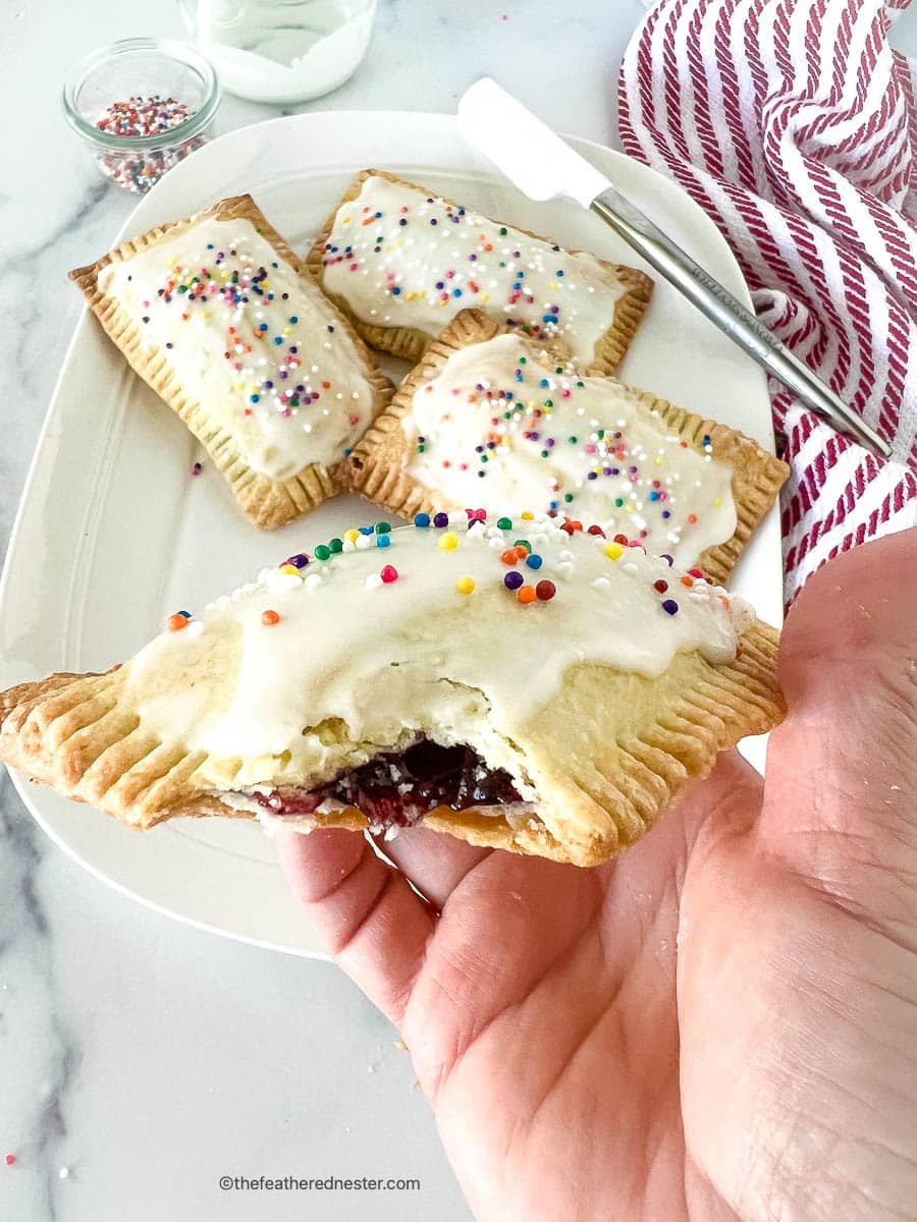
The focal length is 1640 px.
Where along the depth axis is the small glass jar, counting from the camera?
Approx. 54.6 centimeters.

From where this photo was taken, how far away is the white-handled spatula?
Approx. 51.8 centimeters.

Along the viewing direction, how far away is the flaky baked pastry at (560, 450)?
Approx. 48.7 centimeters.

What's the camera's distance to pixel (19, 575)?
Approx. 46.3 centimeters.

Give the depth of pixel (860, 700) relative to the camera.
Approx. 36.2 centimeters.

